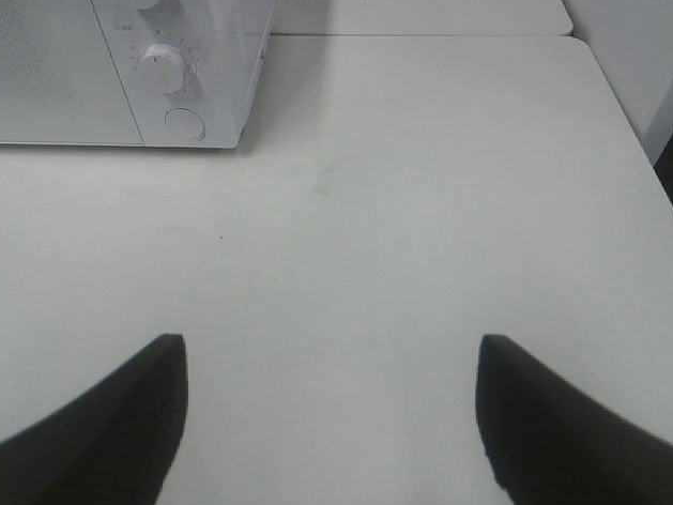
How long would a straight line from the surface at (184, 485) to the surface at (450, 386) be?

~18.3 cm

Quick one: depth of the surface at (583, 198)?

~48.9 cm

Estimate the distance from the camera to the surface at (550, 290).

~42.4 cm

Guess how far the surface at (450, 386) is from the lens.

~37.3 cm

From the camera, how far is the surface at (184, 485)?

~33.6 cm

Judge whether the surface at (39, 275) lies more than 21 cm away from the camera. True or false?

true

